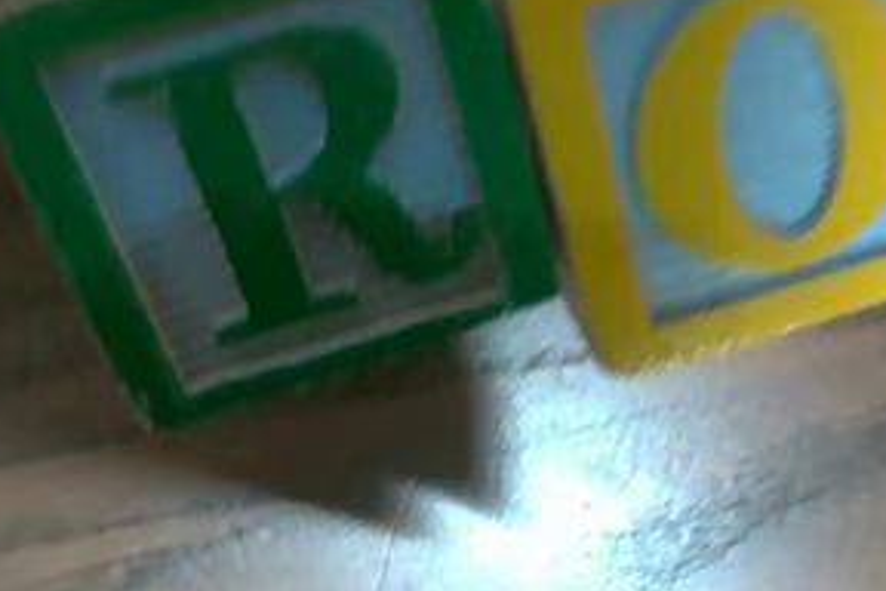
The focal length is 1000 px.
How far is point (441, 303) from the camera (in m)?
0.066
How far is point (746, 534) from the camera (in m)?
0.118
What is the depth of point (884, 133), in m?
0.066
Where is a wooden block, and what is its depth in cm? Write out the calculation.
Location: (250, 90)
Opposite edges: (45, 219), (511, 72)
Span in the image = √((511 - 45)² + (219 - 72)²) = 489 px
Physical span ≈ 3.0 cm
Depth = focal length · physical span / span in the image = 1000 · 3.0 / 489 = 6.1 cm
